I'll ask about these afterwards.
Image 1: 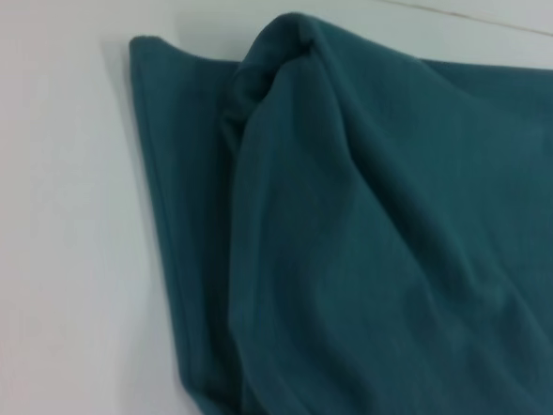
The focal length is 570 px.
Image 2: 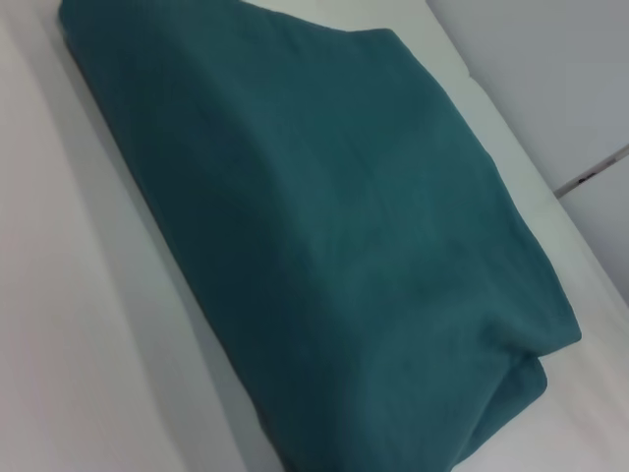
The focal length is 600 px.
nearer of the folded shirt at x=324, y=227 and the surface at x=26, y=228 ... The surface at x=26, y=228.
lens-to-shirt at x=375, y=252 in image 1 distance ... 0.239 metres.
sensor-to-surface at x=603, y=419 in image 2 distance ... 0.445 metres.
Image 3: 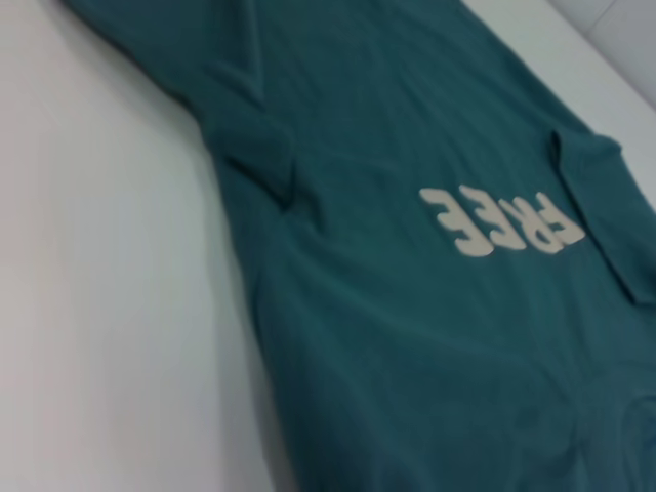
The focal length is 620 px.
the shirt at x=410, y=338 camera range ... 0.273 metres.
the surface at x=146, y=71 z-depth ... 0.326 metres.
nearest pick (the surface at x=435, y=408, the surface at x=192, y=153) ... The surface at x=435, y=408.
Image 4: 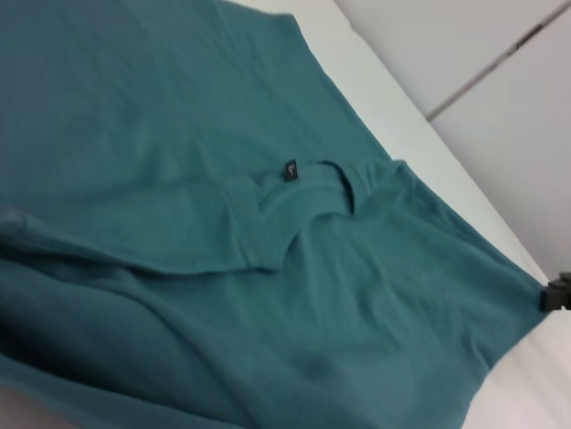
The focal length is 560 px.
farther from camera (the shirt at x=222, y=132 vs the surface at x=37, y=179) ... The shirt at x=222, y=132.
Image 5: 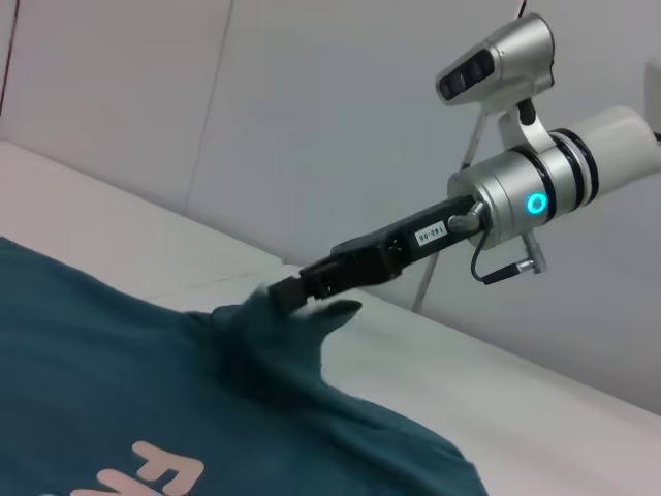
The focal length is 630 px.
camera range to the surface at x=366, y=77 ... 0.808 metres.
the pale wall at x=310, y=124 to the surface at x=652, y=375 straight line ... 0.516 metres.
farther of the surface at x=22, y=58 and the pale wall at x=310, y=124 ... The surface at x=22, y=58.
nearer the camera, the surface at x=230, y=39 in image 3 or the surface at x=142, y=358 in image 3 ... The surface at x=142, y=358 in image 3.
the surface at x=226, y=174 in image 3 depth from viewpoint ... 0.295 metres.
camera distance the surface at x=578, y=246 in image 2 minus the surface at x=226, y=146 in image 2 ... 0.479 metres.
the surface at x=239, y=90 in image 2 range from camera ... 0.229 metres.
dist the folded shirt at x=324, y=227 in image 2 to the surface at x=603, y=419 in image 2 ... 0.337 metres.
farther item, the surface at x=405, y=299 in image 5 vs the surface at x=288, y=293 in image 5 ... The surface at x=405, y=299 in image 5.
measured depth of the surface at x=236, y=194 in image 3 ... 0.286 metres.
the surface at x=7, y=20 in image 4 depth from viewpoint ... 0.304 metres.
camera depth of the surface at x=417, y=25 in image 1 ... 0.366 metres.
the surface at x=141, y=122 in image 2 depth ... 0.221 metres.
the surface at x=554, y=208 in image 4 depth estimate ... 0.804 metres.
